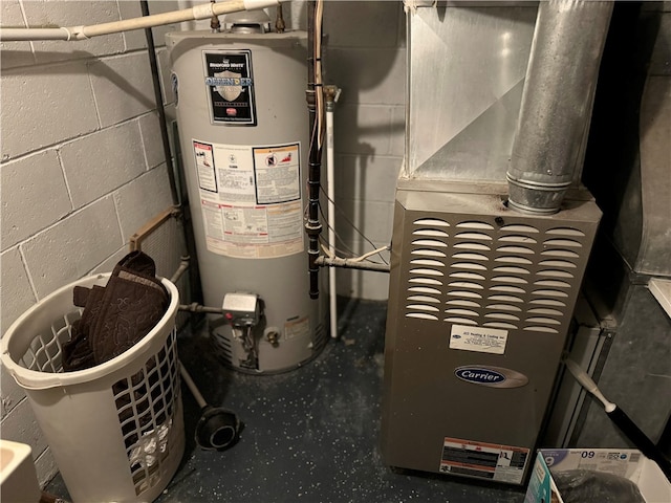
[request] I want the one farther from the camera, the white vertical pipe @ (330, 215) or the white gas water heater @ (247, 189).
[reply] the white vertical pipe
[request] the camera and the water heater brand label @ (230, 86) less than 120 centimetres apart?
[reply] no
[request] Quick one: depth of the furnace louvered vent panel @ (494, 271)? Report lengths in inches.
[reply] about 77.5 inches
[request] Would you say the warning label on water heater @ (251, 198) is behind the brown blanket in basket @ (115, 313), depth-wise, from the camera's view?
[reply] yes
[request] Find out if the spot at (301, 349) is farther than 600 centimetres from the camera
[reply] no
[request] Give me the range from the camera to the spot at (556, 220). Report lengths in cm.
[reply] about 188.6 centimetres
